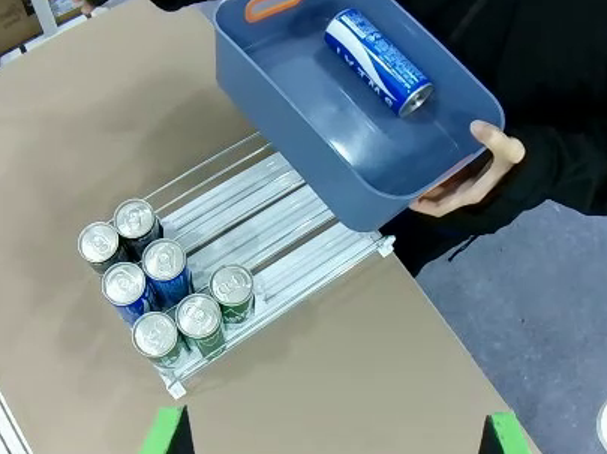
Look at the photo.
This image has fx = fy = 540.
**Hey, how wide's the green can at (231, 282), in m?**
About 0.046 m.

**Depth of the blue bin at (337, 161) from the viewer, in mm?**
The blue bin at (337, 161) sits about 491 mm away.

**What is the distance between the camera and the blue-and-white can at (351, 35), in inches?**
22.2 in or so.

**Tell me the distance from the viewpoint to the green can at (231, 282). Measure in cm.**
61.4 cm or so.

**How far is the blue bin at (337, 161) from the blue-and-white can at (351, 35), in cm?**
Close to 17.9 cm.

